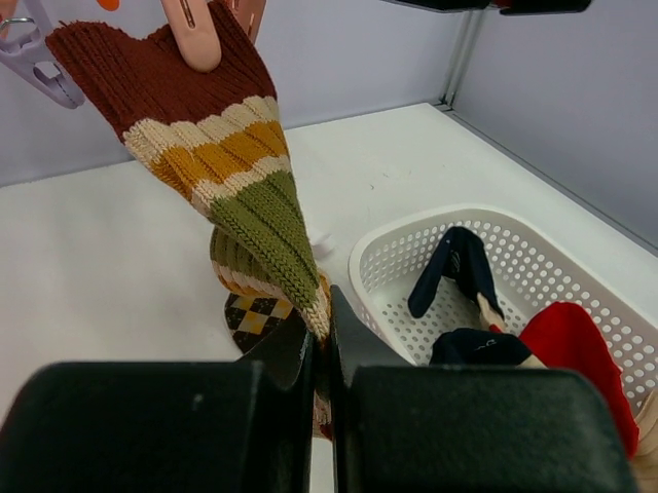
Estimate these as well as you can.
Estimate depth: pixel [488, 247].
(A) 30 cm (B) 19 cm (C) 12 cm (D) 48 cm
(D) 48 cm
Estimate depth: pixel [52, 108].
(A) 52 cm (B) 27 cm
(A) 52 cm
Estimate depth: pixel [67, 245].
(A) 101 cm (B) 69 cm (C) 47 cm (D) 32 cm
(C) 47 cm
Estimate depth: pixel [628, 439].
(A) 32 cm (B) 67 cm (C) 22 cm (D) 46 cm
(A) 32 cm
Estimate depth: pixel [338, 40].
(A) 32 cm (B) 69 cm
(B) 69 cm
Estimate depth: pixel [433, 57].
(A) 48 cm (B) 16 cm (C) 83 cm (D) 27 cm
(C) 83 cm
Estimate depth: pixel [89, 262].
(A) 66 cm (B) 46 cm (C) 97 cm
(B) 46 cm
